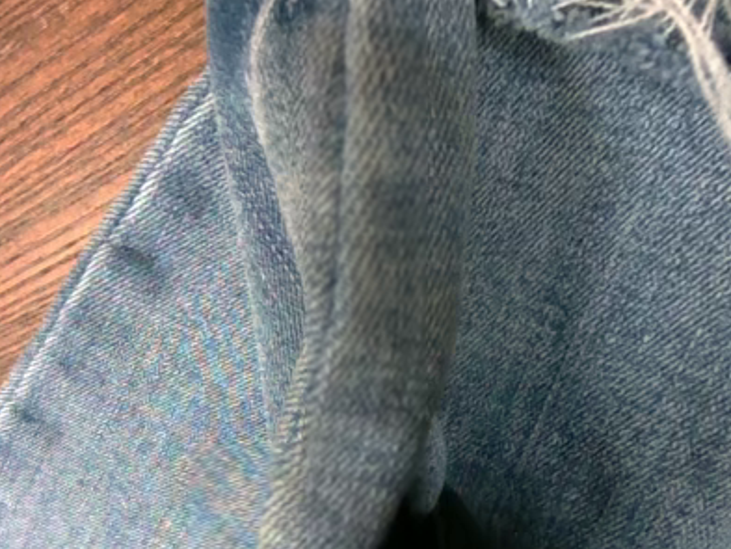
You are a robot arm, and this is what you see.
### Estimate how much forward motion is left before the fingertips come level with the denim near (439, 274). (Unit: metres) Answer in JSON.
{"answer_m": 0.010}

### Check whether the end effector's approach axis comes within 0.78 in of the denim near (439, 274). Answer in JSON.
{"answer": false}

